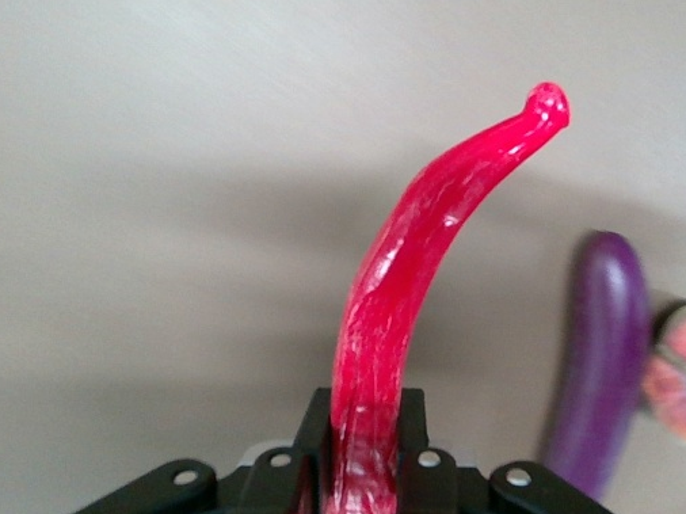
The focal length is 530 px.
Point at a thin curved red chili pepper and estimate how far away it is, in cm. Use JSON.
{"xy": [400, 263], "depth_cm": 13.2}
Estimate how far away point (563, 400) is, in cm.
29.0
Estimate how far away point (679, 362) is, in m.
0.28
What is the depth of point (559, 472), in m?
0.29
